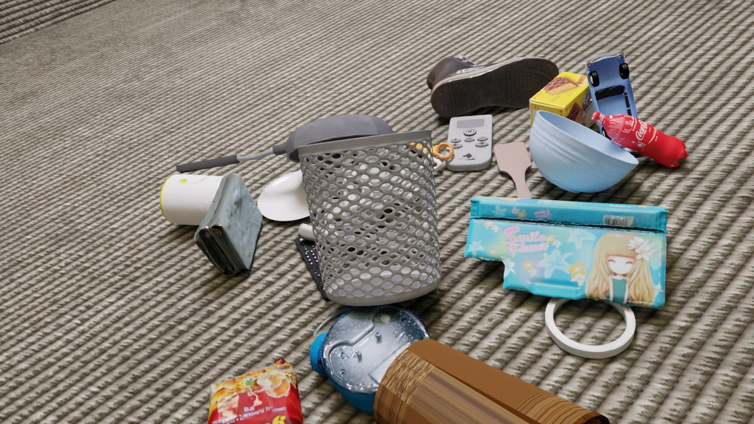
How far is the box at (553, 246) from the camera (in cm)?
65.9
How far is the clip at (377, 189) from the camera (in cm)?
80.4
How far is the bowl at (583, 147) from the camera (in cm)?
75.7
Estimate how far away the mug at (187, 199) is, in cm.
86.8
